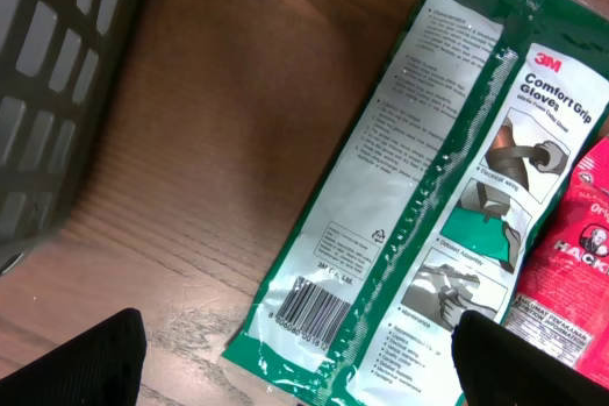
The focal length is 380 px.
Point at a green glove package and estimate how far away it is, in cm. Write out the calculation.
Pixel: (509, 69)
Edges: (342, 147), (527, 248)
Size in the image = √((527 − 342)² + (248 − 147)²) = 211 px
Actual size ≈ 12.5 cm
Distance from the camera = focal length × actual size / size in the image = 380 × 12.5 / 211 = 22.5 cm
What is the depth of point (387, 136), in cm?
22.6
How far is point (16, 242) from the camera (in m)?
0.179
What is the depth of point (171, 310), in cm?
23.2
